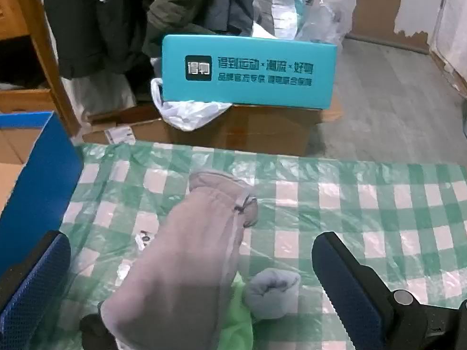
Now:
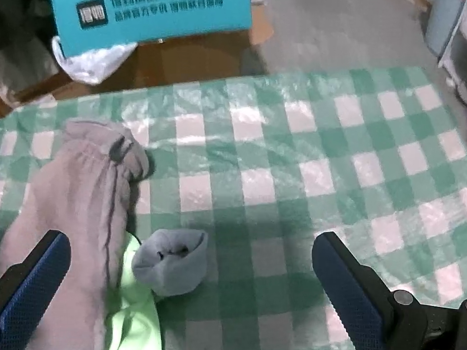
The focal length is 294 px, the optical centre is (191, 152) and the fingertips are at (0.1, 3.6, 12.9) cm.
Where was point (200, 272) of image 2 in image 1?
[289, 304]
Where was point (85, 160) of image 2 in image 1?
[217, 206]
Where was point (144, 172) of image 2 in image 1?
[252, 222]
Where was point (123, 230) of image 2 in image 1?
[236, 265]
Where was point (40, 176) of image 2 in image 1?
[179, 212]
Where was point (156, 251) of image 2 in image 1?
[266, 284]
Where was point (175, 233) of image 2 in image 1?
[280, 272]
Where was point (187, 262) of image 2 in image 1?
[285, 295]
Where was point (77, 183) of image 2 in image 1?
[209, 223]
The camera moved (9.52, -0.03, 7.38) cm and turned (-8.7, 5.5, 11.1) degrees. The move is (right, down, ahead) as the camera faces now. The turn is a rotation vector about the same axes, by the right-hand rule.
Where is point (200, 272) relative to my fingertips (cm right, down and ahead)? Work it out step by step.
Same point in image 1: (289, 304)
Lens distortion: too large to triangulate
Depth ≈ 22.6 cm
Right of the camera ≈ 0.8 cm
Down from the camera ≈ 9.8 cm
From the fingertips = (right, down, depth) - fingertips = (0.8, 9.8, 22.6) - (0.1, 3.6, 12.9) = (0.7, 6.2, 9.7) cm
Between the fingers? no
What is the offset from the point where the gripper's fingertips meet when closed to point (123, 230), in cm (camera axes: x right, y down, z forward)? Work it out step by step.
Same point in image 1: (236, 265)
Lens distortion: too large to triangulate
Depth ≈ 23.5 cm
Right of the camera ≈ -5.7 cm
Down from the camera ≈ 6.5 cm
From the fingertips = (right, down, depth) - fingertips = (-5.7, 6.5, 23.5) - (0.1, 3.6, 12.9) = (-5.8, 2.9, 10.6) cm
Between the fingers? no
